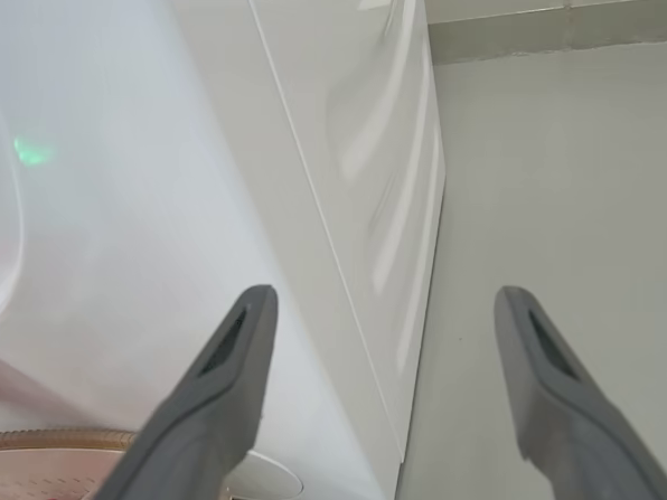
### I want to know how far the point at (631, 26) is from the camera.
about 89.5 centimetres

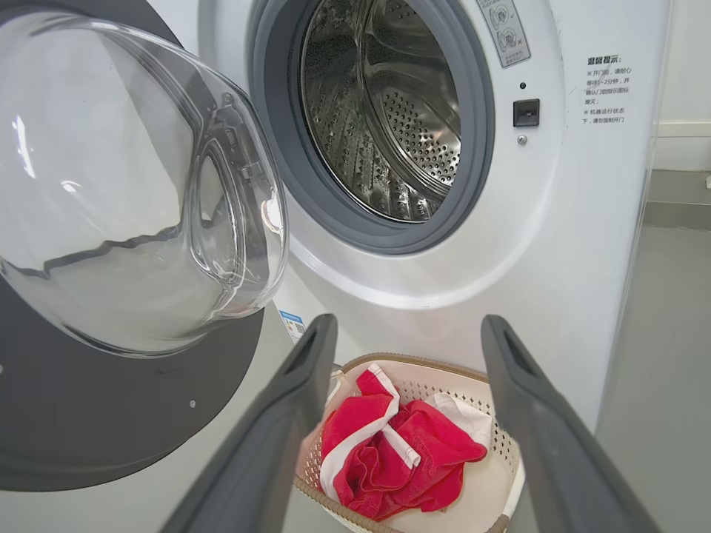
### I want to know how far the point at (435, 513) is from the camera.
about 46.3 centimetres

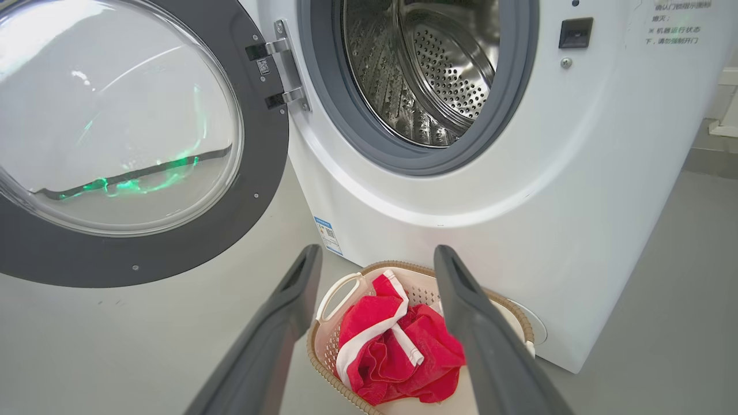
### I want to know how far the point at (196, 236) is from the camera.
about 49.7 centimetres

